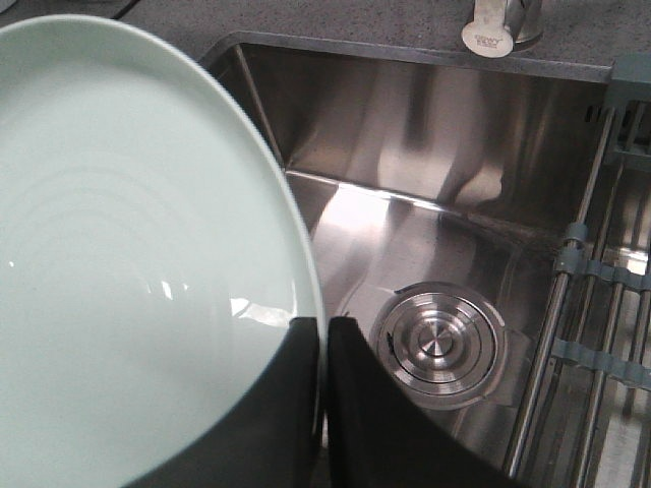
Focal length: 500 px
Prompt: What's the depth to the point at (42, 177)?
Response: I'd say 185 mm.

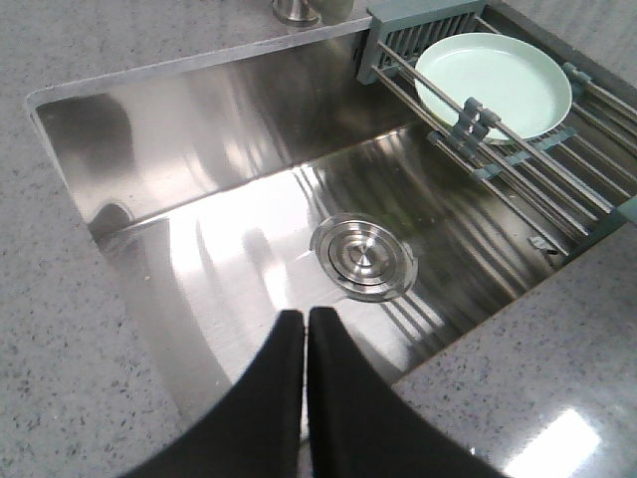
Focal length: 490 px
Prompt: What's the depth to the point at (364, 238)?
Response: I'd say 640 mm.

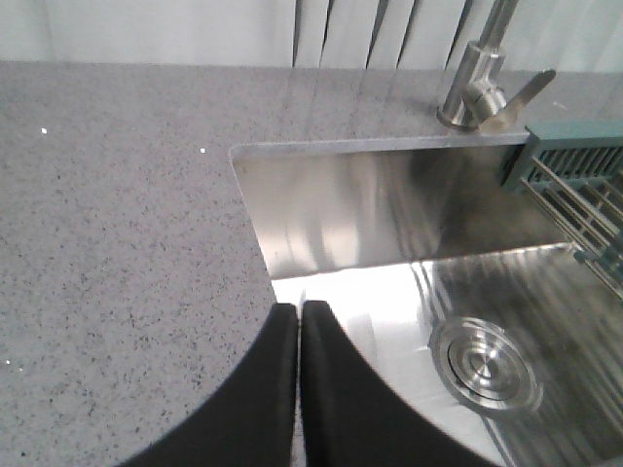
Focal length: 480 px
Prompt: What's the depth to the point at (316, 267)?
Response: I'd say 641 mm.

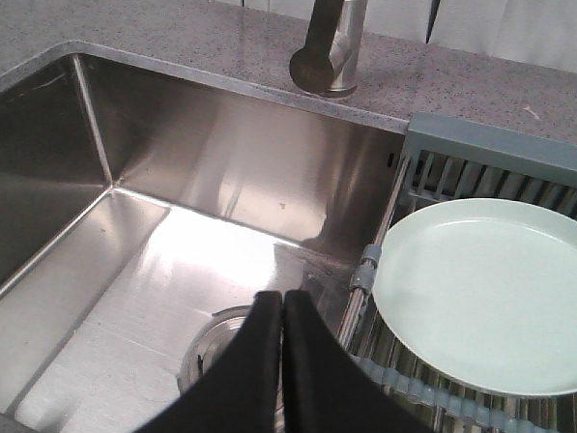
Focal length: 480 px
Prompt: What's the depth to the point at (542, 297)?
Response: I'd say 367 mm.

